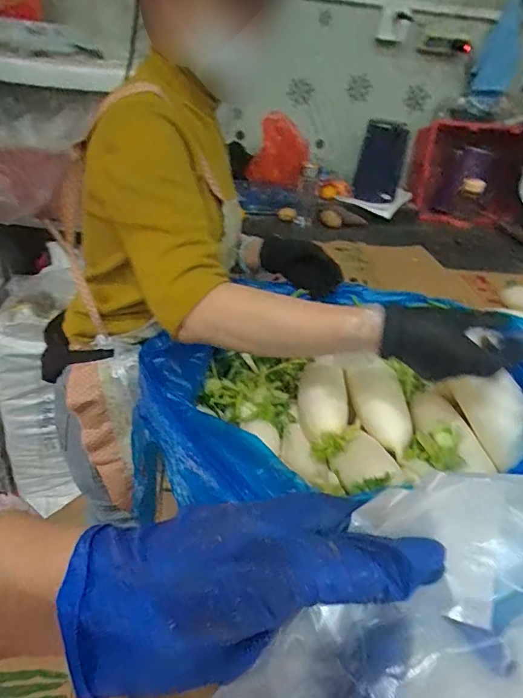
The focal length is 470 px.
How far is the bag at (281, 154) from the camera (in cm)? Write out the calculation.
Endpoints: (284, 114), (262, 184)
Physical size ≈ 22.5 cm
Size in the image = √((284 - 262)² + (184 - 114)²) = 73 px
Distance = focal length · physical size / size in the image = 470 · 22.5 / 73 = 144.9 cm
